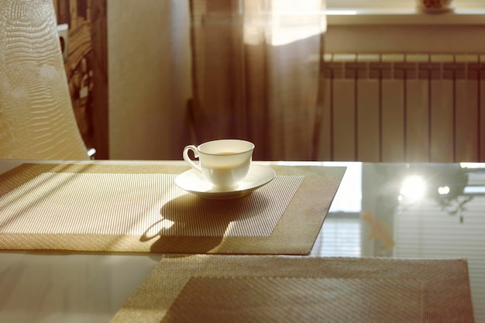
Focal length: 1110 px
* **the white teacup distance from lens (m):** 1.57
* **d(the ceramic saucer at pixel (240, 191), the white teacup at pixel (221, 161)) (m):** 0.05
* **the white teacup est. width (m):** 0.10
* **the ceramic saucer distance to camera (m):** 1.57
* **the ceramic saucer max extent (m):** 0.14
